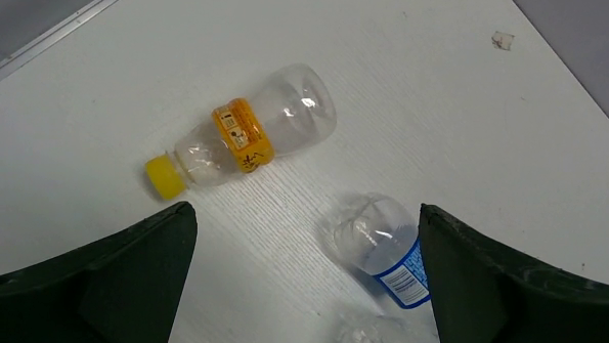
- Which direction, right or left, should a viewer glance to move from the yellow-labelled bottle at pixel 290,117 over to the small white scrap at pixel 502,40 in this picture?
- right
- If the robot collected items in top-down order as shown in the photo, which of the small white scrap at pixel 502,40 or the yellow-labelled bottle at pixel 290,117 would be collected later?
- the yellow-labelled bottle
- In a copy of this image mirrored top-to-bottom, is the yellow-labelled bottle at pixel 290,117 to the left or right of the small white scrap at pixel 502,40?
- left
